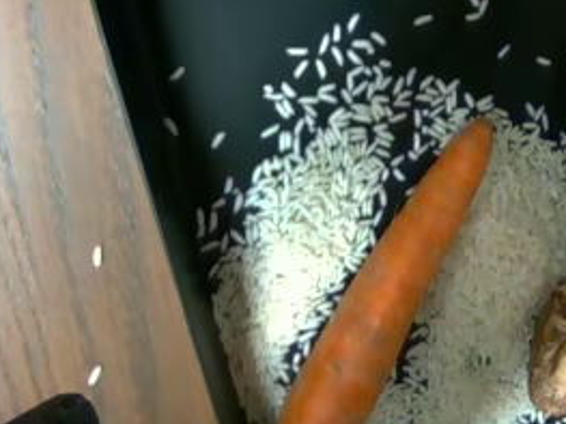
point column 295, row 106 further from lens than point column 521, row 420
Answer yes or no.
No.

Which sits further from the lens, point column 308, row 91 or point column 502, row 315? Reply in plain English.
In this photo, of point column 502, row 315 and point column 308, row 91, the more distant one is point column 502, row 315.

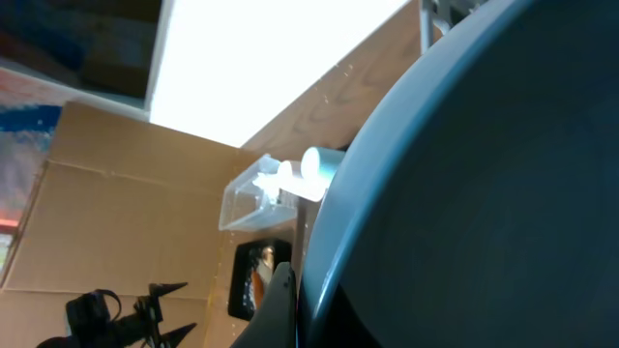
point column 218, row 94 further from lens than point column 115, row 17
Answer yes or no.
Yes.

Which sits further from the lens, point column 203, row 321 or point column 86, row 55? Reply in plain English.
In this photo, of point column 86, row 55 and point column 203, row 321, the more distant one is point column 203, row 321.

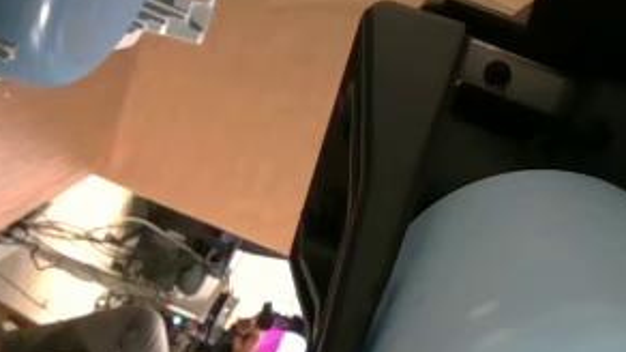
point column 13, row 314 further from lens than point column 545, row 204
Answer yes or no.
Yes.

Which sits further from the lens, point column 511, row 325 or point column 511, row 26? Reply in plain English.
In this photo, of point column 511, row 26 and point column 511, row 325, the more distant one is point column 511, row 26.

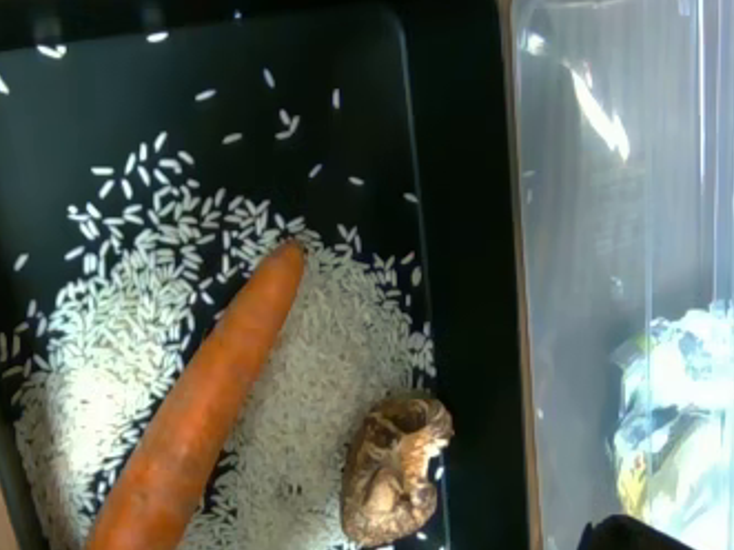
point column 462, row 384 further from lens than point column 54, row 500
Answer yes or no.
Yes.

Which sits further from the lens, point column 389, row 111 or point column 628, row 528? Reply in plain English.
In this photo, of point column 628, row 528 and point column 389, row 111, the more distant one is point column 389, row 111.

